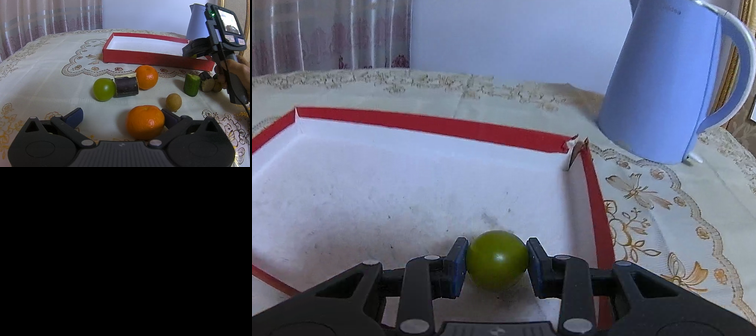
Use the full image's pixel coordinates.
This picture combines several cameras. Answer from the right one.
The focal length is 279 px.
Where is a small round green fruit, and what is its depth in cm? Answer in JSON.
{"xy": [496, 254], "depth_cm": 12.0}
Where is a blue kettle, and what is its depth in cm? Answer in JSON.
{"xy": [674, 90], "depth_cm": 27.6}
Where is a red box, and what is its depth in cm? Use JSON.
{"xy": [440, 124], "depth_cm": 24.8}
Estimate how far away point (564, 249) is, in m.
0.185
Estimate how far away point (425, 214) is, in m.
0.196
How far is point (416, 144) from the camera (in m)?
0.253
